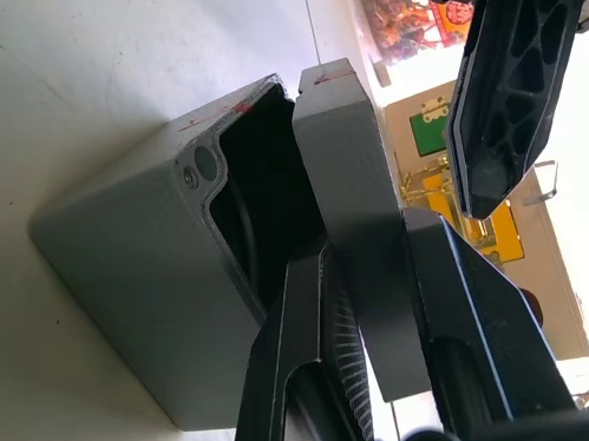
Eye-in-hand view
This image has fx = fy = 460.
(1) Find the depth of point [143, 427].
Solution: 11.5 cm
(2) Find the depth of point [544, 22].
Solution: 12.6 cm
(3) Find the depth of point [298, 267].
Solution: 8.4 cm
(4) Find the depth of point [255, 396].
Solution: 6.4 cm
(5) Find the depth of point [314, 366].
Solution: 6.4 cm
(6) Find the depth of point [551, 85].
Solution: 12.5 cm
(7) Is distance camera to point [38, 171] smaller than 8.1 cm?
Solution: nope
